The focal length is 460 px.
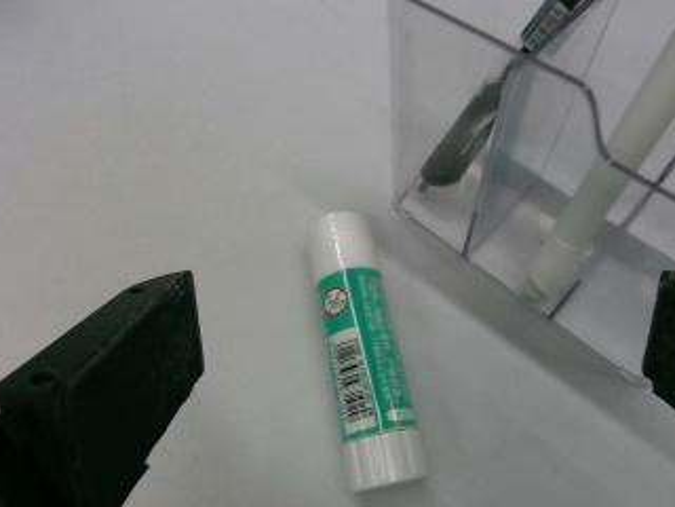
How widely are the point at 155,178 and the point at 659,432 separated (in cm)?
23.7

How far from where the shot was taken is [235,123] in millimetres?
243

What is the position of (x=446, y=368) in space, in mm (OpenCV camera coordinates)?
(41, 43, 169)

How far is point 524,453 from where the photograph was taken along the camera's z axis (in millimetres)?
152

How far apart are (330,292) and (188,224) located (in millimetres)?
86

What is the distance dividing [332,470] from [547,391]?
0.268 feet

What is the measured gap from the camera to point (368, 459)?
5.36 inches

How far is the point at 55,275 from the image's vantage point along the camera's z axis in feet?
0.689

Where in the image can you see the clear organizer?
(610, 212)

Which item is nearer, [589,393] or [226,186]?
[589,393]

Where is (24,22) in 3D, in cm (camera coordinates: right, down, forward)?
(-19.7, -14.6, 30.8)

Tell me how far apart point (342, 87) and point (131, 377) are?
0.209m

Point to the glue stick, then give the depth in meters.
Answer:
(363, 349), 0.151 meters

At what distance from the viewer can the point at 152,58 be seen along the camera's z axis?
27.7 centimetres

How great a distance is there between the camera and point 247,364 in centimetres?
18.0

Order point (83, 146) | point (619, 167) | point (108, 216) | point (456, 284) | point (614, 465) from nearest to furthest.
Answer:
point (619, 167), point (614, 465), point (456, 284), point (108, 216), point (83, 146)

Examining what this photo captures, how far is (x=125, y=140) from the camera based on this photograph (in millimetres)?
246

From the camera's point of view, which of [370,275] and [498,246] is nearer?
[370,275]

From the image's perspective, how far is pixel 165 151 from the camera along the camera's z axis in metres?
0.239
